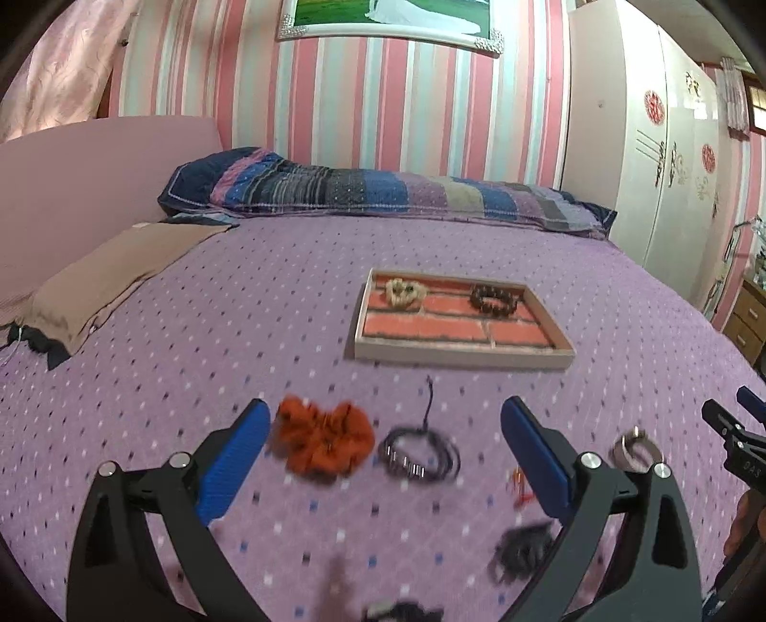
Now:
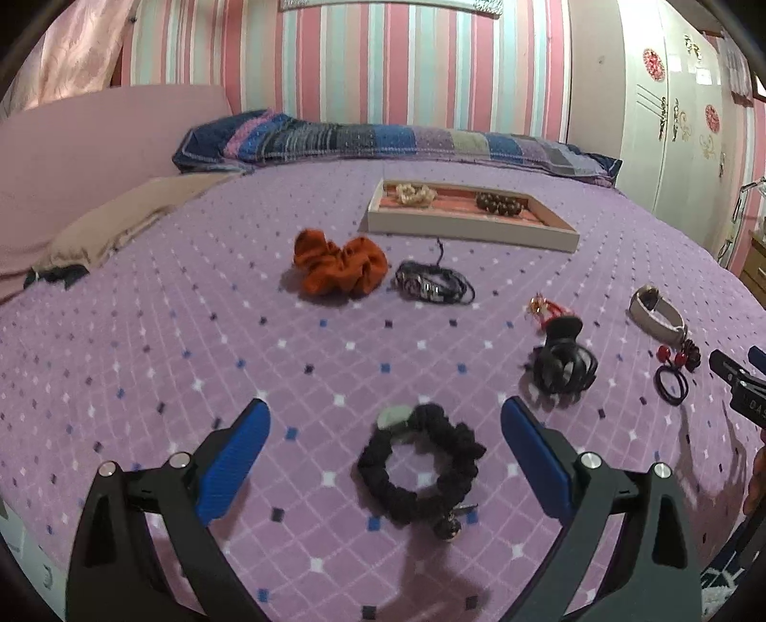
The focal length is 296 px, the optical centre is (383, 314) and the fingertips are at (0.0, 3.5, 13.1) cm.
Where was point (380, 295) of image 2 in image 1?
[367, 471]
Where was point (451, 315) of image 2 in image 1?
[434, 497]
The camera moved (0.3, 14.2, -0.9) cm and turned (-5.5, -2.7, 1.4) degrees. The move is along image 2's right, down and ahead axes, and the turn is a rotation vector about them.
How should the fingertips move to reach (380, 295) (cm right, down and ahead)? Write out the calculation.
Same point in image 1: (367, 471)
Lens distortion: too large to triangulate
Depth by eye: about 27.5 cm
Right of the camera = (x - centre x) * depth / focal length = (380 - 383) * 27.5 / 296 = -0.3 cm
Down from the camera = (y - centre y) * depth / focal length = (295 - 314) * 27.5 / 296 = -1.8 cm
Offset = (right, down, depth) - fingertips = (-0.3, -1.8, 27.5) - (0.0, 3.5, 13.1) = (-0.3, -5.3, 14.4) cm
Between the fingers? no
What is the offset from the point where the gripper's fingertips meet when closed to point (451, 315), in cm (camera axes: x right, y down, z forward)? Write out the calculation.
Same point in image 1: (434, 497)
Lens distortion: too large to triangulate
Depth by eye: about 25.1 cm
Right of the camera = (x - centre x) * depth / focal length = (451 - 383) * 25.1 / 296 = 5.8 cm
Down from the camera = (y - centre y) * depth / focal length = (315 - 314) * 25.1 / 296 = 0.1 cm
Offset = (right, down, depth) - fingertips = (5.8, 0.1, 25.1) - (0.0, 3.5, 13.1) = (5.8, -3.4, 12.0) cm
Between the fingers? no
